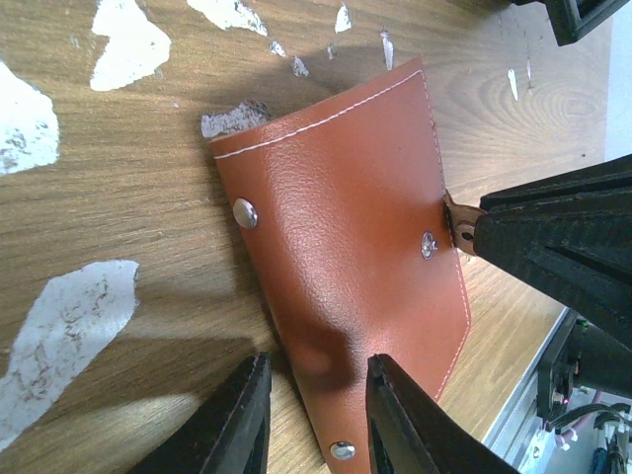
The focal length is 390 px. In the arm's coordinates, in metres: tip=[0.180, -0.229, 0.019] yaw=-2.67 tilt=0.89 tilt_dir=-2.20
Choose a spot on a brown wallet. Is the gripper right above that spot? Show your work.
Brown wallet: at (334, 185)
Going straight down, the gripper lands at: (307, 376)
Offset right in the image ≈ 0.003 m
Offset up in the image ≈ 0.048 m
Image right, in the arm's axes = (cos(yaw), sin(yaw)) = (cos(-2.67), sin(-2.67)) = (-0.891, -0.454)
Image up, in the arm's axes = (-sin(yaw), cos(yaw)) = (0.454, -0.891)
Move = offset right × image right + offset up × image up = 0.003 × (-0.891, -0.454) + 0.048 × (0.454, -0.891) = (0.019, -0.044) m
Target = tip + move = (0.180, -0.229) + (0.019, -0.044) = (0.199, -0.273) m
Length of the move = √(0.019² + (-0.044)²) = 0.048 m
Lined up (within 0.02 m)? 0.048 ≥ 0.02, so no
